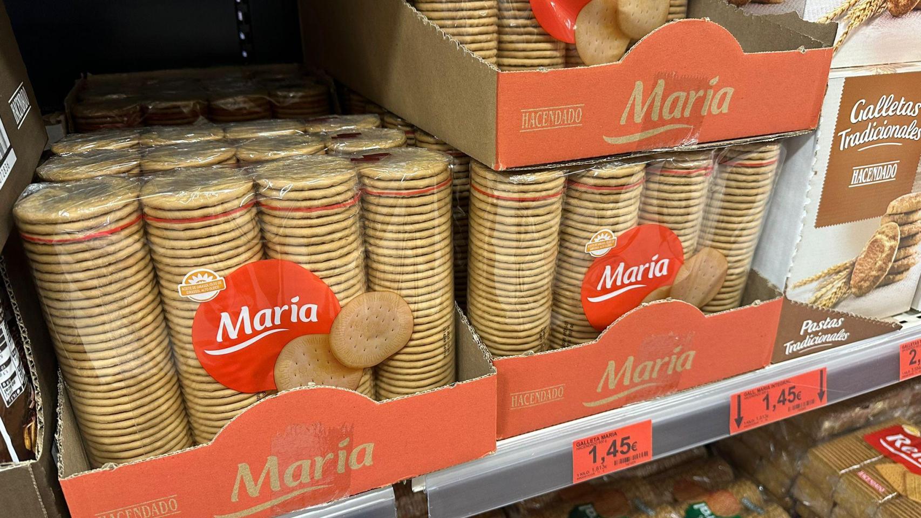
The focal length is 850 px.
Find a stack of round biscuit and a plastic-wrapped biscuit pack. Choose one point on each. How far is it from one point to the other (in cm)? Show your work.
Stack of round biscuit: at (104, 315), depth ≈ 44.4 cm
Plastic-wrapped biscuit pack: at (242, 281), depth ≈ 45.8 cm
Gap across the image ≈ 7.0 cm
Depth gap = 45.8 − 44.4 = 1.4 cm
Straight-line distance = √(gap across the image² + depth gap²) = √(7.0² + 1.4²) = 7.1 cm
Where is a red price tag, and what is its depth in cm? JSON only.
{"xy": [777, 400], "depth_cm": 60.9}
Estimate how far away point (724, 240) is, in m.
0.588
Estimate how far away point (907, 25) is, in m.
0.570
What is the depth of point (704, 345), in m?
0.568
